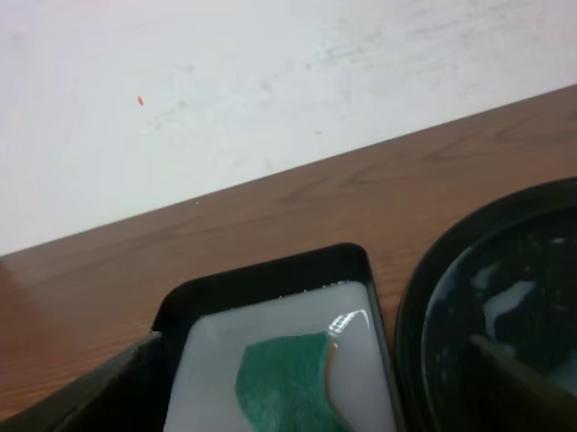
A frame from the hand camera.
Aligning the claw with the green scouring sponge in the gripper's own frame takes 22 mm to the left and 135 mm down.
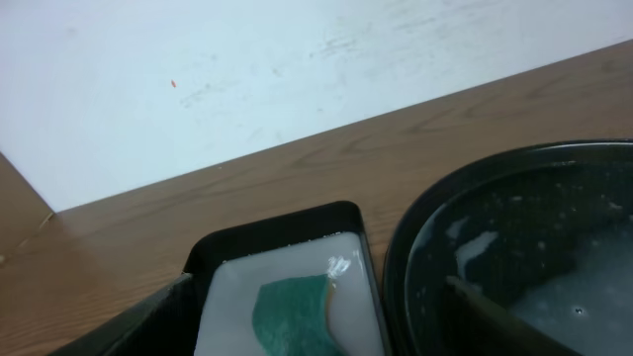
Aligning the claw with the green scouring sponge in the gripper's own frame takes 21 mm to the left and 134 mm down.
